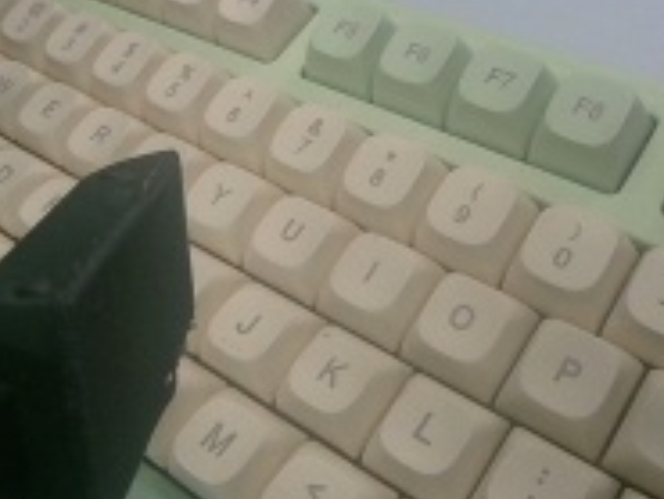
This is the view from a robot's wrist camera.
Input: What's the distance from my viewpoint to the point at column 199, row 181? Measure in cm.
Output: 16.2 centimeters
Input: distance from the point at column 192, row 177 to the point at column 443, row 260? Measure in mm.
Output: 56 millimeters
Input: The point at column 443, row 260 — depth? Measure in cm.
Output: 14.1 centimeters
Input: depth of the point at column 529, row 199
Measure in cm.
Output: 14.0 centimeters
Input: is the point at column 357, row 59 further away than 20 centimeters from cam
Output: no
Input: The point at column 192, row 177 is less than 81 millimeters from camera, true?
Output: no
